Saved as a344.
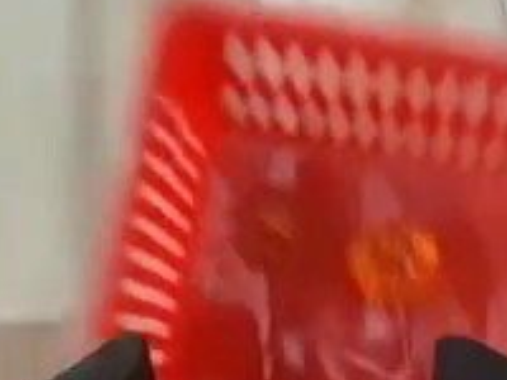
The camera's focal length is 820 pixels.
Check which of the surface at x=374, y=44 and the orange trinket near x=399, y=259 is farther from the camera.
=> The orange trinket near x=399, y=259
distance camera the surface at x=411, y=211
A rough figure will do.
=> ~23 cm
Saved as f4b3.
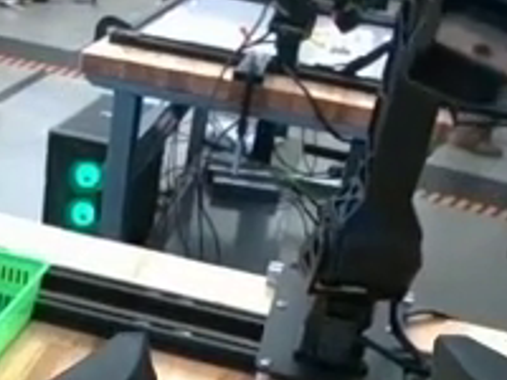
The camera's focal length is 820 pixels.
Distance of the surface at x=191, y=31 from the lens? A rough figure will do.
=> ~198 cm
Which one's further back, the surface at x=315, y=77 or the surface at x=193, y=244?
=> The surface at x=193, y=244
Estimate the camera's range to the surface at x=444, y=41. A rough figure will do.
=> ~25 cm
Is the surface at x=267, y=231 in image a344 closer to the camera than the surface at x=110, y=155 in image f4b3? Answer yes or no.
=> Yes
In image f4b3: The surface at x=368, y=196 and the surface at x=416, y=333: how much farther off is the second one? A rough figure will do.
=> ~16 cm
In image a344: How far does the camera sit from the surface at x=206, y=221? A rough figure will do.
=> ~23 cm
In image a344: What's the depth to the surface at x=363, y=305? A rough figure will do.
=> ~22 cm
